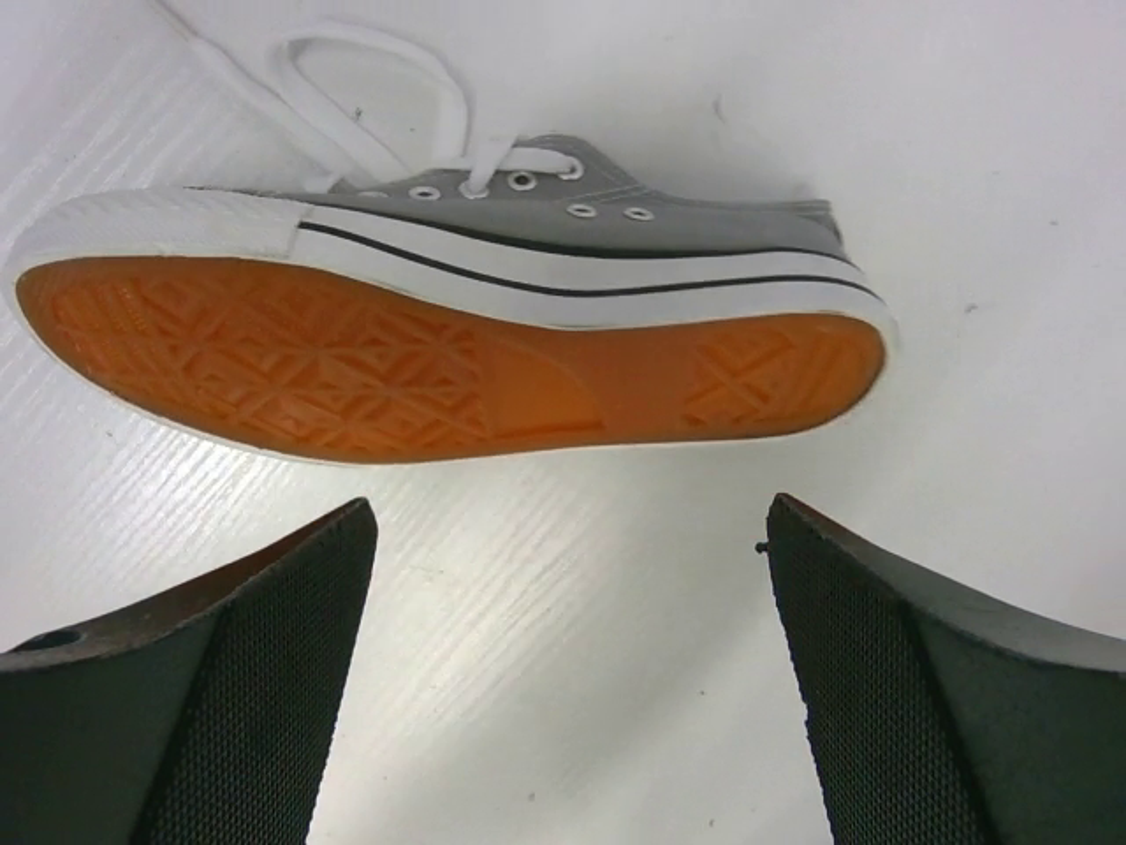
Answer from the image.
Shifting the grey shoe which way, left or right in the camera view, would widen the horizontal gap between it and the outsole?
A: right
B: left
A: right
Suppose the grey shoe is moved to where the outsole now sits. Which way does it go in the image, right or left?
A: right
B: left
B: left
